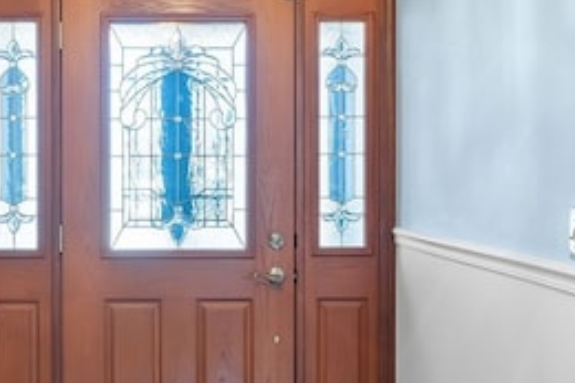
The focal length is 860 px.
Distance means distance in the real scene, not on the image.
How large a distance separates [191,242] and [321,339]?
2.20 ft

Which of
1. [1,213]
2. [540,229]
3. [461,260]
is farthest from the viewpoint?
[1,213]

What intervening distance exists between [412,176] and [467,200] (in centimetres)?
62

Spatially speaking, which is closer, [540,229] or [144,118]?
[540,229]

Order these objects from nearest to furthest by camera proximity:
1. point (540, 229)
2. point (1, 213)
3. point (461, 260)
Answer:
point (540, 229) < point (461, 260) < point (1, 213)

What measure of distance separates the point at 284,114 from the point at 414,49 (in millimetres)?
580

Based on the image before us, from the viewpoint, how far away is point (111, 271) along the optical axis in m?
3.45

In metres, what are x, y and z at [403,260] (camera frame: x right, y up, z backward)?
(0.45, -0.27, -3.46)

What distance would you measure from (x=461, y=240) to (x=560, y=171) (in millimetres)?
767

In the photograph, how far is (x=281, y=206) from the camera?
3.55 m

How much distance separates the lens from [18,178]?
3411 mm

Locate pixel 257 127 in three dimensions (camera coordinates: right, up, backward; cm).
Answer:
(-13, 26, -353)

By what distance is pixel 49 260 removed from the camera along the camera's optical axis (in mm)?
3414

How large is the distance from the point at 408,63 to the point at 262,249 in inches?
37.1

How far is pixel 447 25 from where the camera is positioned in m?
2.96

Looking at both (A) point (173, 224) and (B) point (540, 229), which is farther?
(A) point (173, 224)

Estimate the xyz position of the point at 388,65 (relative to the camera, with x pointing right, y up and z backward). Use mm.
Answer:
(401, 515, -3558)

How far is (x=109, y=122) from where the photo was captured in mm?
3449

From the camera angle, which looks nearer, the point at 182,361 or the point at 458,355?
the point at 458,355

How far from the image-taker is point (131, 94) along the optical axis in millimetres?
3472

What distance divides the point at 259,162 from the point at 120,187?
22.9 inches

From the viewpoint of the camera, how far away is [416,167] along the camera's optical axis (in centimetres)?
330

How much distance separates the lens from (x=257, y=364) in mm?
3547
